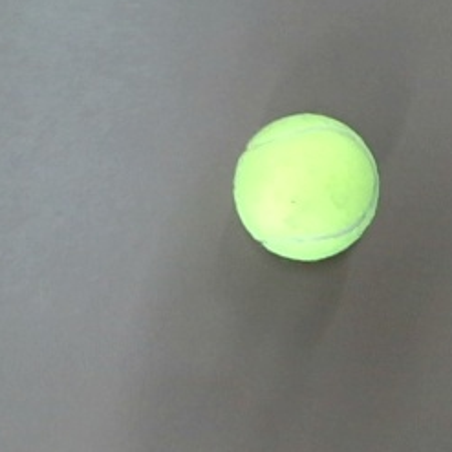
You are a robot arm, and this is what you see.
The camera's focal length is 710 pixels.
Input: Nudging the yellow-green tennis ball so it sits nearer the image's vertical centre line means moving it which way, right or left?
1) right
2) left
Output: 2)
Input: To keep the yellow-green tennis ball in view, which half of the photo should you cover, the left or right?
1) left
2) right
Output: 1)
